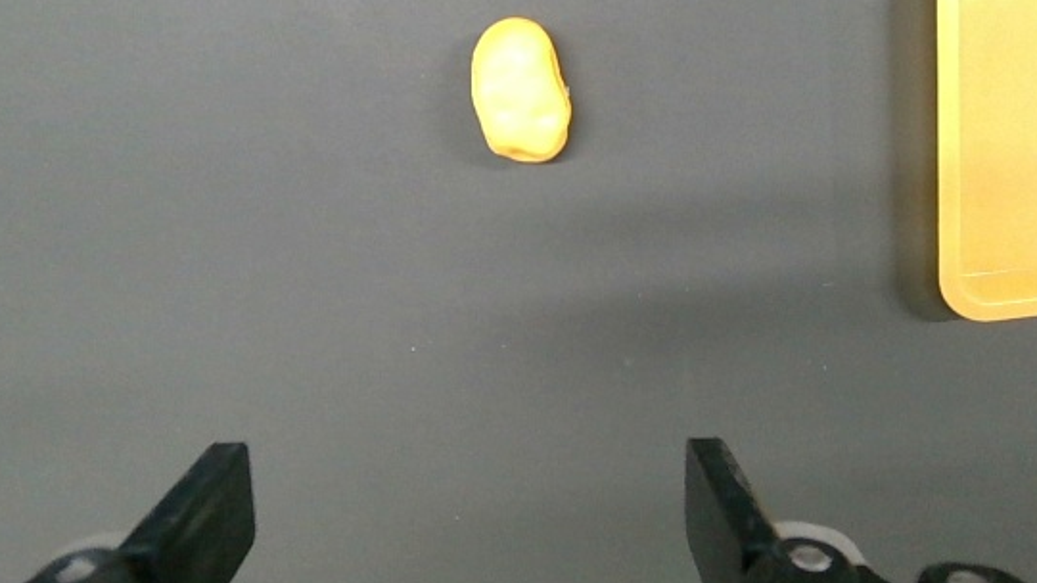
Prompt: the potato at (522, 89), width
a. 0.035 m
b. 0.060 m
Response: b

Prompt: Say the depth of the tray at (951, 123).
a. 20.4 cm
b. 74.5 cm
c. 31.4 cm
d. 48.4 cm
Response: d

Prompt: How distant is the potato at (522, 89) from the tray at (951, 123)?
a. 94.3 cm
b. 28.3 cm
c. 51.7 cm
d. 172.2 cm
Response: b

